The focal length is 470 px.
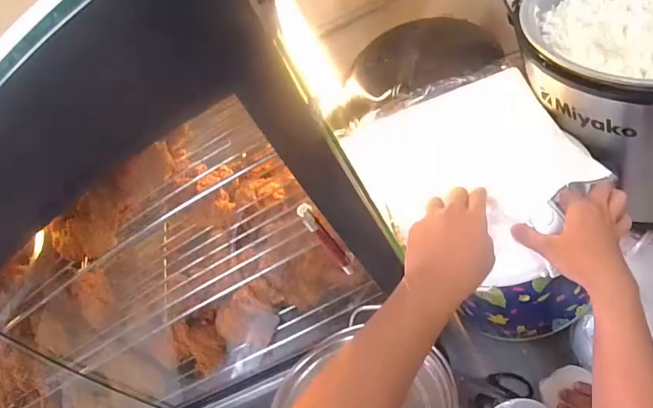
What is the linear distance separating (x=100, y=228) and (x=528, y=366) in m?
0.580

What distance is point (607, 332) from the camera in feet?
1.137

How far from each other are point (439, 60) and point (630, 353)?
0.621 meters

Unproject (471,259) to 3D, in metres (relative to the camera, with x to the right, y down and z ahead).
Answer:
(0.135, 0.052, 0.424)

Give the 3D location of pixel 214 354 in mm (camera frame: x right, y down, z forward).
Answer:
(-164, 199, 622)

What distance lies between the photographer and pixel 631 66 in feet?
1.912

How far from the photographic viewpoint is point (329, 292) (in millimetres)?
641

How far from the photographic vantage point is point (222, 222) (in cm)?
59.4

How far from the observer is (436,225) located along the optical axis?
436mm

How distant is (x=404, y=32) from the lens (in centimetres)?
81.0

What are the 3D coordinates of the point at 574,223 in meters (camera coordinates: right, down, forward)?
(0.238, 0.017, 0.413)

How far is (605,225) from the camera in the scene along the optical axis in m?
0.405

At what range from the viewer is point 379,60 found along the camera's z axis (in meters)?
0.819

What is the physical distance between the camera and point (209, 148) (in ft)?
1.714

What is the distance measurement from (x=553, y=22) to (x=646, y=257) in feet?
1.317
